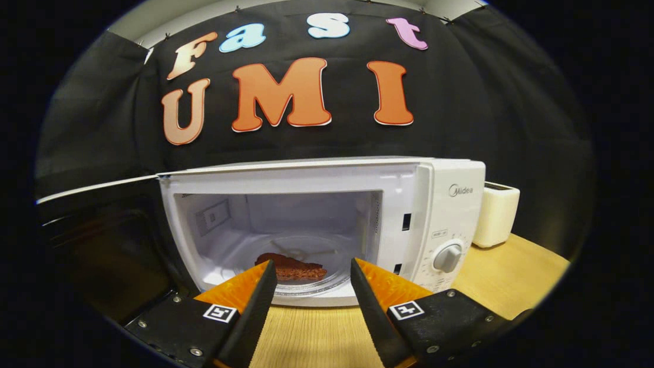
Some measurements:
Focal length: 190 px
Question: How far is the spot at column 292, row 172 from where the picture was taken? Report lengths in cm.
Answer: 18.6 cm from the camera.

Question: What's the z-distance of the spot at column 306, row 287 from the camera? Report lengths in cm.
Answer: 26.0 cm.

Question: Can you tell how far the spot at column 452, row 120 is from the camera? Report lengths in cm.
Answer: The depth is 59.6 cm.

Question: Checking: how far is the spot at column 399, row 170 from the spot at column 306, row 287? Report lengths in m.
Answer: The distance is about 0.242 m.

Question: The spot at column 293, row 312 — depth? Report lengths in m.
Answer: The depth is 0.241 m.

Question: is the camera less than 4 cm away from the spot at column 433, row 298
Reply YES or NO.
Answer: NO

